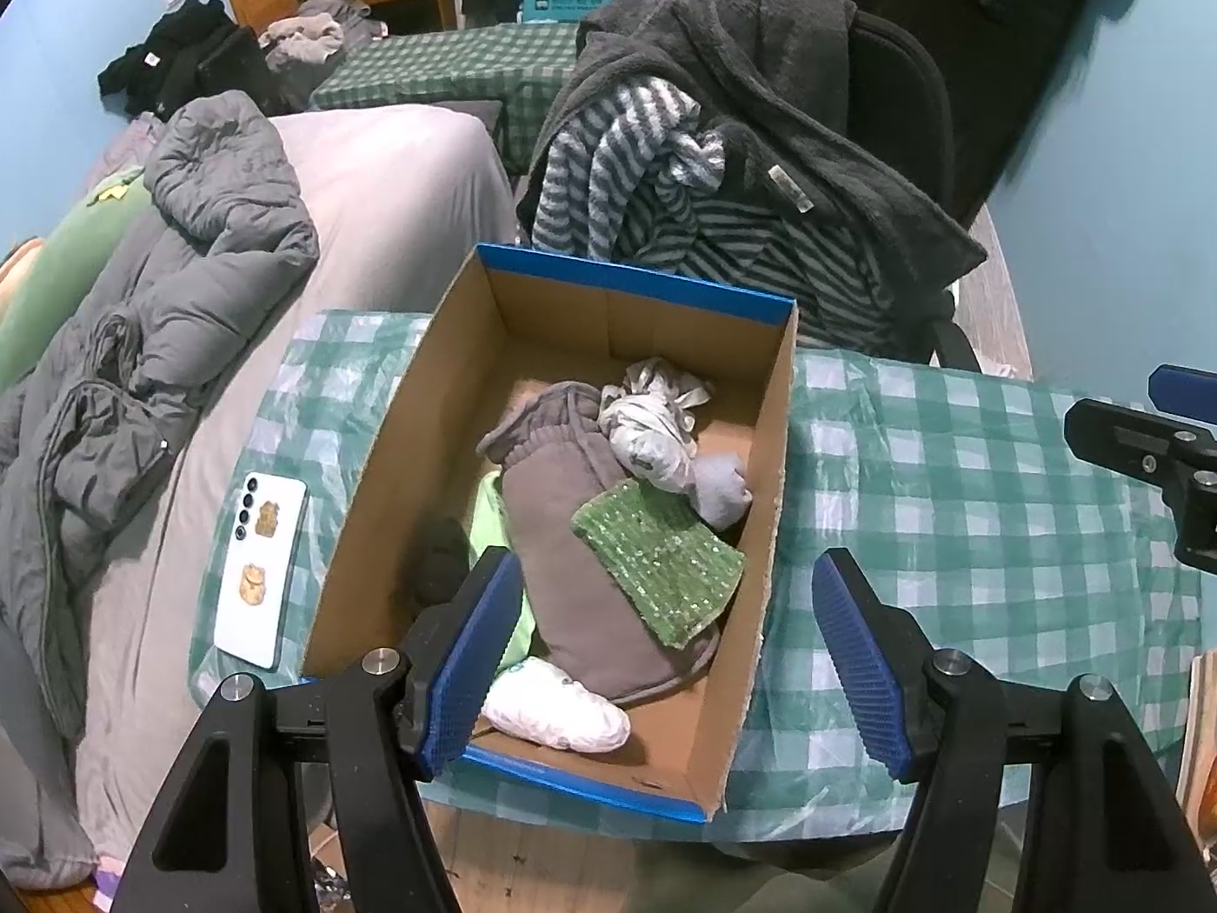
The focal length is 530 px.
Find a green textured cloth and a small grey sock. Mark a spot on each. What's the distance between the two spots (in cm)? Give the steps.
Green textured cloth: pixel (662, 561), depth ≈ 31.3 cm
Small grey sock: pixel (721, 490), depth ≈ 32.5 cm
Gap in the image plane ≈ 5.5 cm
Depth gap = 32.5 - 31.3 = 1.2 cm
Total distance = √(gap in the image plane² + depth gap²) = √(5.5² + 1.2²) = 5.6 cm
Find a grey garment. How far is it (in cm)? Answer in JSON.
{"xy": [573, 551], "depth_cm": 31.2}
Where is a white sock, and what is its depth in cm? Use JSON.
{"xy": [555, 711], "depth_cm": 26.6}
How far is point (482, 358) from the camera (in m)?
0.396
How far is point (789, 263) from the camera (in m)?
0.617
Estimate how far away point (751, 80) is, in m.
0.443
